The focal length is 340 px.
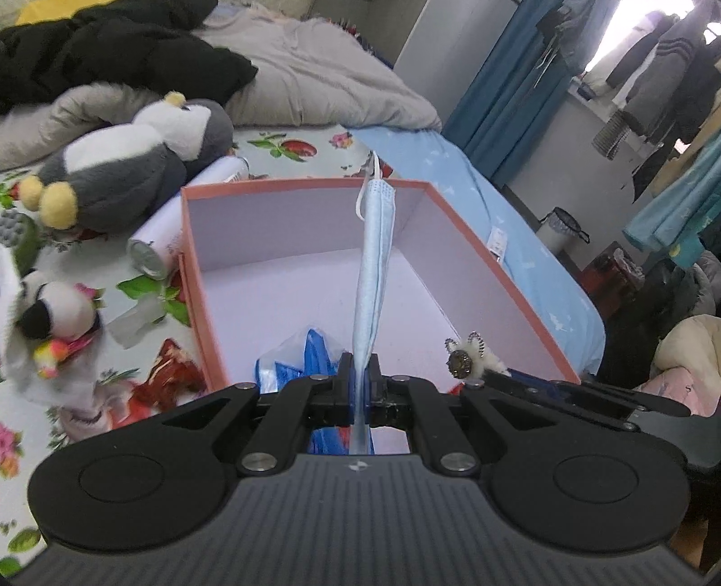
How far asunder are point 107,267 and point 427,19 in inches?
76.01

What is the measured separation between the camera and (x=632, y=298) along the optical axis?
1.241 m

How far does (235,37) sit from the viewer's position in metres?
0.683

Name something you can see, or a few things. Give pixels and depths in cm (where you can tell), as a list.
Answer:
- charm [460, 363]: 20.8 cm
- grey-and-white penguin plush [135, 162]: 29.4 cm
- light blue face mask [374, 266]: 16.0 cm
- blue plastic bag [293, 361]: 31.0 cm
- white tube [158, 244]: 29.8 cm
- small plush [50, 316]

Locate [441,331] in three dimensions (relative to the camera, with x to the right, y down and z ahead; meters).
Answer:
(0.106, 0.064, 0.429)

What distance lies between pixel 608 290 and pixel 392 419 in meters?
1.716

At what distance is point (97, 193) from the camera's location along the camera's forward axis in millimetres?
254

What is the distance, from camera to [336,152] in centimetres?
62.9

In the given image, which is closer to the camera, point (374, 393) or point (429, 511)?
point (429, 511)

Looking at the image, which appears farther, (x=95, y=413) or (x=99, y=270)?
(x=99, y=270)

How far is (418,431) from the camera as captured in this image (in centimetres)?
7.4

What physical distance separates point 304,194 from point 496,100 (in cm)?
227.8

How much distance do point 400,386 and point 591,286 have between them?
1.713 meters

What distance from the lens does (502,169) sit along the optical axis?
7.043 feet

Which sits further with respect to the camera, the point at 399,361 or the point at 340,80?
the point at 340,80

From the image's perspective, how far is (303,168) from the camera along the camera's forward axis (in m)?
0.556

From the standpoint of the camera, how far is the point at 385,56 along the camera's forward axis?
1.656 m

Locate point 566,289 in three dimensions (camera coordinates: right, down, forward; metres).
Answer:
(0.459, 0.015, 0.649)
